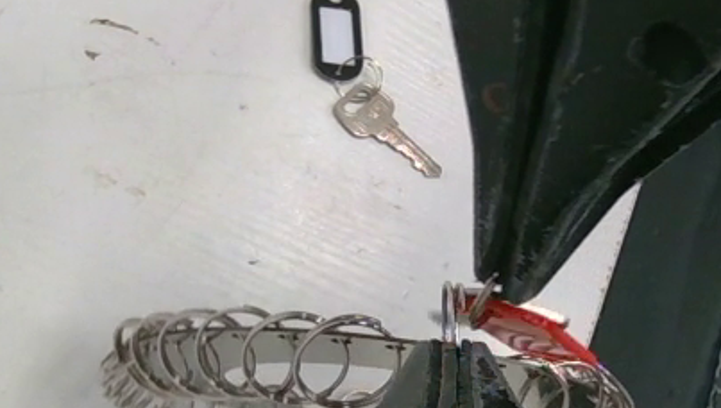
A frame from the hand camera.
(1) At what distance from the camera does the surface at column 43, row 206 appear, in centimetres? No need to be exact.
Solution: 29 centimetres.
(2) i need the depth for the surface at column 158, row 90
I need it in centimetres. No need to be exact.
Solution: 32 centimetres.
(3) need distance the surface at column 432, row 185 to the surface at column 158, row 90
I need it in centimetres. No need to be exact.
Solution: 11 centimetres.
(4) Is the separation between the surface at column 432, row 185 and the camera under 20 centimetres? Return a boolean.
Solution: False
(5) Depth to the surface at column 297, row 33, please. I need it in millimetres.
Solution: 343 millimetres.
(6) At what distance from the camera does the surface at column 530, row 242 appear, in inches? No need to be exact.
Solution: 5 inches.
